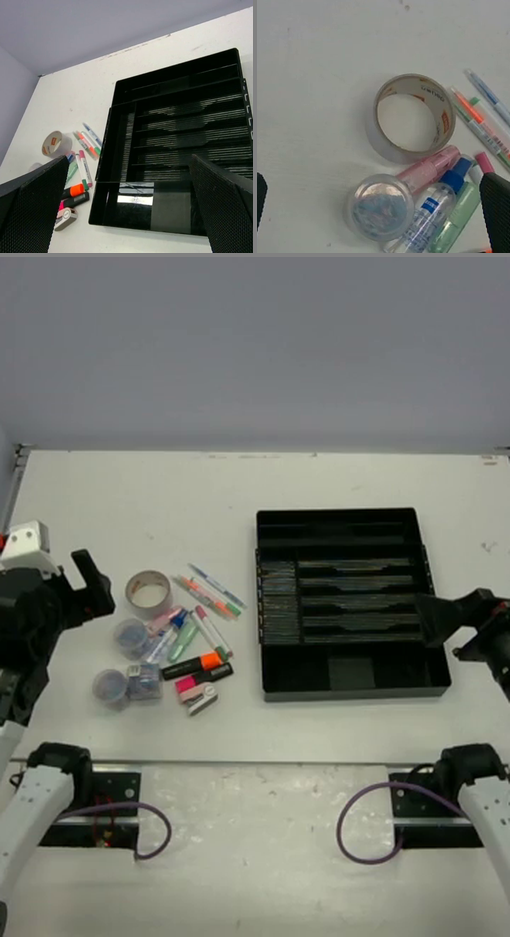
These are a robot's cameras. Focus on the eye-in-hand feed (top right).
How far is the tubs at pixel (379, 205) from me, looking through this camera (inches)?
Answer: 12.4 inches
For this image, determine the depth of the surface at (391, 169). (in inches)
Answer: 14.9 inches
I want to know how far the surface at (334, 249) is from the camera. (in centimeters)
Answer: 34.6 centimeters
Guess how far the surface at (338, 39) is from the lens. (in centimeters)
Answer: 40.8 centimeters
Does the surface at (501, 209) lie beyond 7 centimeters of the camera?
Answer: yes
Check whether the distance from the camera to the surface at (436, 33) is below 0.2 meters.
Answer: no
